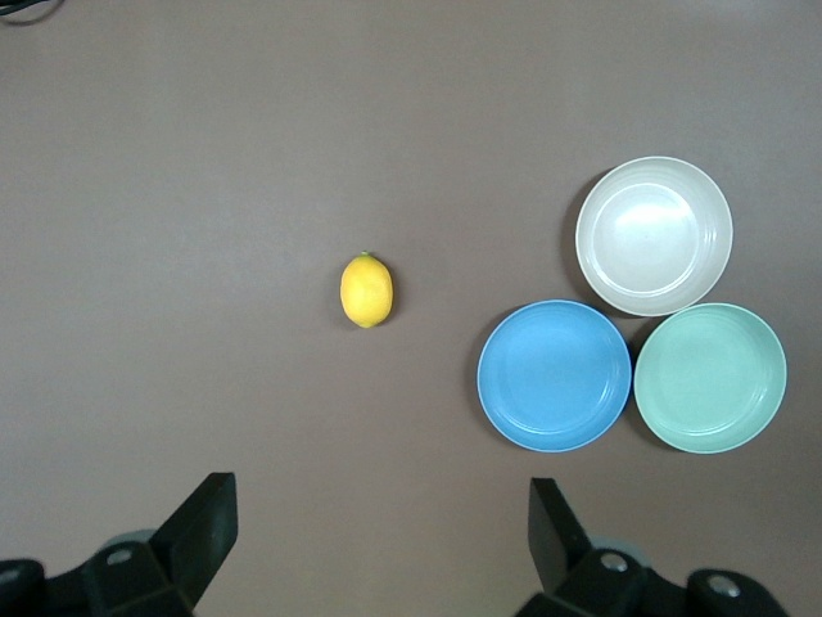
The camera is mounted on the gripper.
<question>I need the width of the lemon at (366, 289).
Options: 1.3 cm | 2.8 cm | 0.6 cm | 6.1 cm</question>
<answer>6.1 cm</answer>
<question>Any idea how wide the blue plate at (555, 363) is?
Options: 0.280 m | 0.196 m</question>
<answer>0.196 m</answer>
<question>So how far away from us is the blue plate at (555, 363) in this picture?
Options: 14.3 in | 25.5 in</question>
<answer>25.5 in</answer>
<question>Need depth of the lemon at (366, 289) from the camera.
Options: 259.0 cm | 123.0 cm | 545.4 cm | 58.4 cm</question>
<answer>58.4 cm</answer>
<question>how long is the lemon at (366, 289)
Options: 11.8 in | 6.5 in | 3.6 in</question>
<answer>3.6 in</answer>
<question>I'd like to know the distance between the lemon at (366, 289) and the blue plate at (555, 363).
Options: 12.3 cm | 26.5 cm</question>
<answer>26.5 cm</answer>
